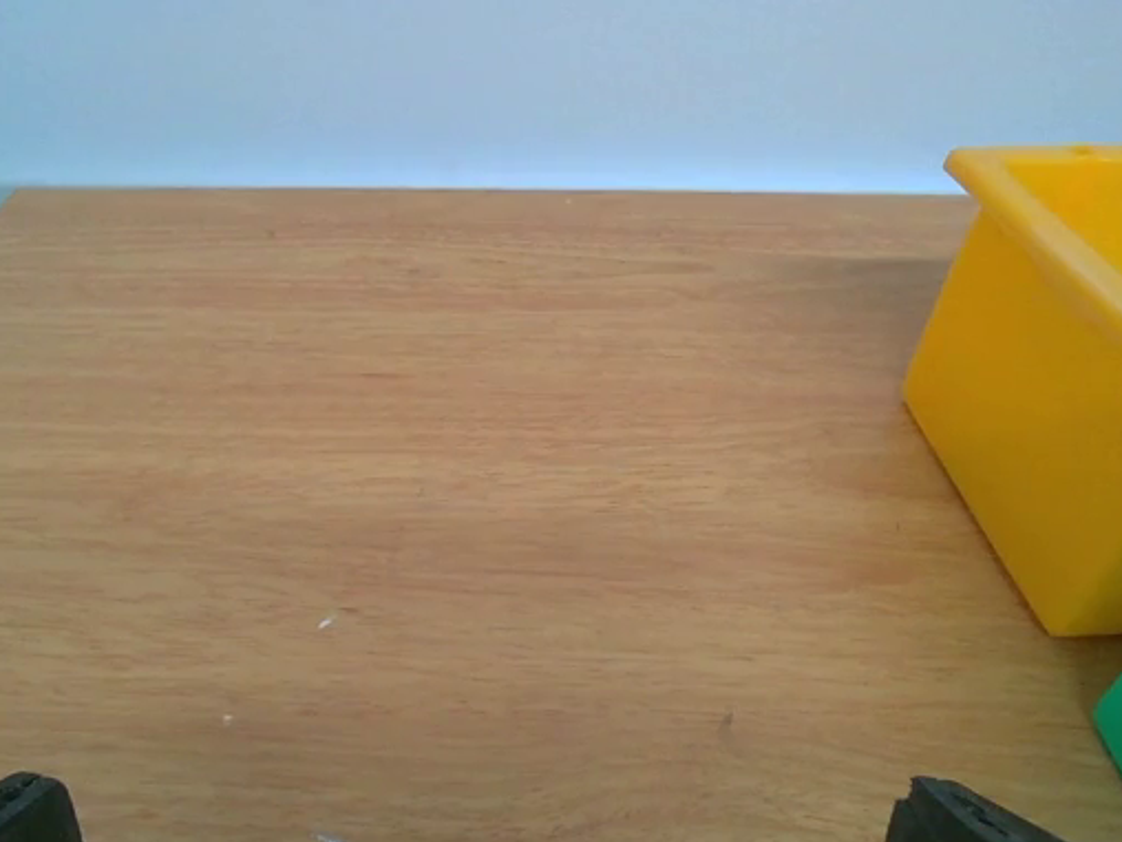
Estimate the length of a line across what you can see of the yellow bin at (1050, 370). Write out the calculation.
Real size ~ 12.7 cm
Edges: (1048, 149), (1048, 628)
Apparent size = 628 - 149 = 479 px
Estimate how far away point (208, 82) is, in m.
0.399
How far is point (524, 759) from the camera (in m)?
0.193
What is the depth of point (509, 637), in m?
0.216
